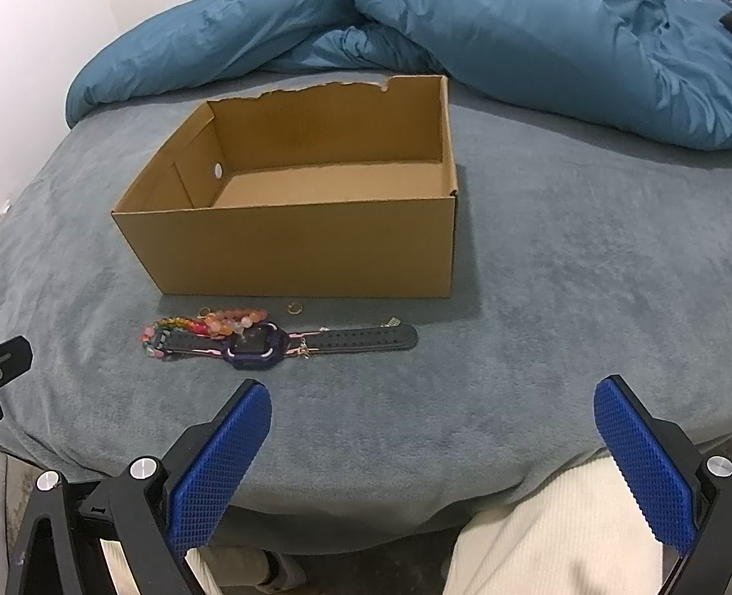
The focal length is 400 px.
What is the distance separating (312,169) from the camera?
1.566ft

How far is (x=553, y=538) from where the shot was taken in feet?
0.709

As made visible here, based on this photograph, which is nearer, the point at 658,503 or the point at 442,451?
the point at 658,503

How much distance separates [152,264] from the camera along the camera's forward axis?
34.3 centimetres

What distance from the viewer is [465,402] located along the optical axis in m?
0.271

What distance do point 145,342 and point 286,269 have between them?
0.544 feet

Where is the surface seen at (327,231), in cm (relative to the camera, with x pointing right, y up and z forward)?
(-2.8, 4.6, 28.0)

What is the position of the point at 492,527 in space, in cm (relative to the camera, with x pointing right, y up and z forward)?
(9.8, -19.9, 28.6)

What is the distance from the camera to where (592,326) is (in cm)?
28.9

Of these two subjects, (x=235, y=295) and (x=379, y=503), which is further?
(x=235, y=295)

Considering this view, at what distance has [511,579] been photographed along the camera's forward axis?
0.215m

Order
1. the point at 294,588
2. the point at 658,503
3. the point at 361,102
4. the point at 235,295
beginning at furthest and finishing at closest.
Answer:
the point at 294,588, the point at 361,102, the point at 235,295, the point at 658,503

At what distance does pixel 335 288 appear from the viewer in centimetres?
33.6

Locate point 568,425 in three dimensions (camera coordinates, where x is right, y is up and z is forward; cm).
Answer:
(13.9, -9.4, 24.6)

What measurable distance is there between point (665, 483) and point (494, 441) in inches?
8.06

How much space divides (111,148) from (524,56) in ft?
2.516

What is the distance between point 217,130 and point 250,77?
1.338ft

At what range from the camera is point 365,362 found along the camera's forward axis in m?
0.304

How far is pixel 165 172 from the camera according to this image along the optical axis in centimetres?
36.7

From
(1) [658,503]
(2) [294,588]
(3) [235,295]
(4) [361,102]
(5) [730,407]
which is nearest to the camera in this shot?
(1) [658,503]

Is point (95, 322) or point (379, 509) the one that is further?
point (95, 322)

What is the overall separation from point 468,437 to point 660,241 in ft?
0.967

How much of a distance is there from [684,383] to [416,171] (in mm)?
362
